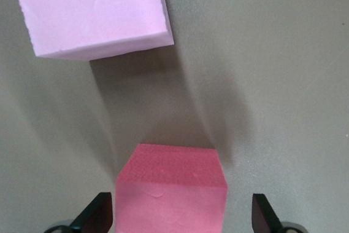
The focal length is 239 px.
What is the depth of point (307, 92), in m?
0.177
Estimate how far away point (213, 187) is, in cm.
12.6
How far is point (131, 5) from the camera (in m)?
0.106
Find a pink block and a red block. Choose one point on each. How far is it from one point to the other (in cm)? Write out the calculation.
Pink block: at (91, 6), depth ≈ 10.6 cm
Red block: at (171, 206), depth ≈ 12.8 cm
Offset in the image plane ≈ 10.3 cm
Depth offset = 12.8 − 10.6 = 2.2 cm
Distance = √(offset in the image plane² + depth offset²) = √(10.3² + 2.2²) = 10.5 cm
